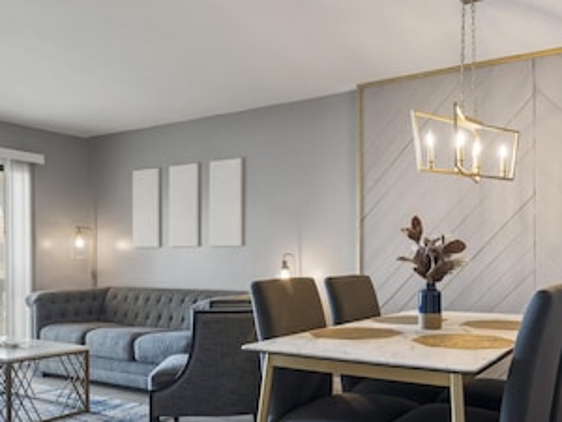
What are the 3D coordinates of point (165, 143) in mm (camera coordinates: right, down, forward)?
(-1123, -648, 5892)

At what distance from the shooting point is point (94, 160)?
656 centimetres

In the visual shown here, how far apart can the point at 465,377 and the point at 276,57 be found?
9.24 feet

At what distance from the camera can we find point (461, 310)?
12.4 ft

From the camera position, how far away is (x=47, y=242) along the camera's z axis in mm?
6106

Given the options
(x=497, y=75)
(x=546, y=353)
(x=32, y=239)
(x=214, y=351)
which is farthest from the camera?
(x=32, y=239)

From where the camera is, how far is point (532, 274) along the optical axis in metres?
3.47

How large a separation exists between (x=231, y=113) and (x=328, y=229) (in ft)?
5.17

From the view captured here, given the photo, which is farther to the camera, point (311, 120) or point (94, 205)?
point (94, 205)

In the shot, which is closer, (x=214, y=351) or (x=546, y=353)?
(x=546, y=353)

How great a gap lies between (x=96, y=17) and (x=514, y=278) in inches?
120

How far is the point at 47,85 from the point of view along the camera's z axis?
4711 millimetres

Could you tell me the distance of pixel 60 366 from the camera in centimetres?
498

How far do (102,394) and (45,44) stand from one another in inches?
103

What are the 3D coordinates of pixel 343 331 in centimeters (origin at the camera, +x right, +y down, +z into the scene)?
(30, 56, 247)

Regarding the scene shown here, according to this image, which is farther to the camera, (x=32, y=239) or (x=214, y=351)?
(x=32, y=239)

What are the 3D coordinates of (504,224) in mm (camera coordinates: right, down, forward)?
(1563, 97, 3625)

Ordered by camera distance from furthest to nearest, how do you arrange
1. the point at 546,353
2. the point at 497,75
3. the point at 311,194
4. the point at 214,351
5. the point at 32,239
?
the point at 32,239 > the point at 311,194 > the point at 497,75 > the point at 214,351 > the point at 546,353

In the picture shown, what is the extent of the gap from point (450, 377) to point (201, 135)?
4.34 metres

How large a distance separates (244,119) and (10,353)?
274 cm

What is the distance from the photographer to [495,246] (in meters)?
3.65

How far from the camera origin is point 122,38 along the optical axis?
372 centimetres

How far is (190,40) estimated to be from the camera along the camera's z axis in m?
3.70
